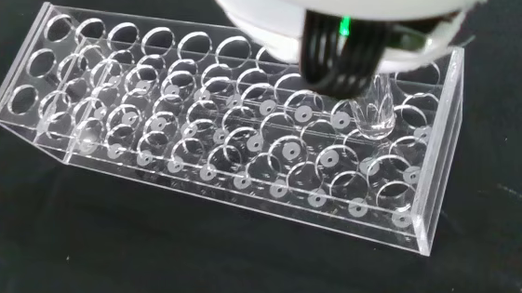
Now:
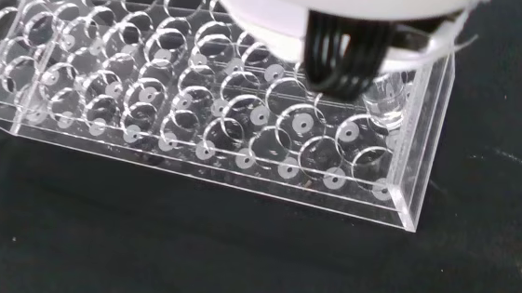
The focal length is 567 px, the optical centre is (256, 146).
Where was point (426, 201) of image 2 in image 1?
[438, 228]
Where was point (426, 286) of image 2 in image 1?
out of view
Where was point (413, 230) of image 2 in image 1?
[428, 254]
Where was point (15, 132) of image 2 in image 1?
[67, 161]
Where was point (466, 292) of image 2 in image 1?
out of view
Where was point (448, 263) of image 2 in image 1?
[458, 284]
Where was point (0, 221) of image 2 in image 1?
[52, 241]
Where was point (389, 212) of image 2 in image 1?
[406, 237]
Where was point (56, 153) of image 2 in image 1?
[104, 181]
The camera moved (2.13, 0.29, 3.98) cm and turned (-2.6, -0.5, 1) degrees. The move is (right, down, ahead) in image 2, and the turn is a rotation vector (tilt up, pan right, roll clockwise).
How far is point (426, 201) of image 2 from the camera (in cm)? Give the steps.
In image 1: (438, 228)
Lens distortion: small
Corrected for the turn = (438, 228) rotated by (2.6, 0.5, -1) degrees = (444, 199)
Shift in x = 444 − 426 = 18 px
Pixels from centre = 444 − 256 = 188 px
Depth = (focal length × move right − pixels from centre × move ahead) ÷ shift = (567 × 2.13 − 188 × 3.98) ÷ 18 = (1207.71 − 748.24) ÷ 18 = 459.47 ÷ 18 = 25.5 cm
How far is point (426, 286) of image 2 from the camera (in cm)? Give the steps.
In image 1: out of view, so can't triangulate
Depth ≈ 24.5 cm
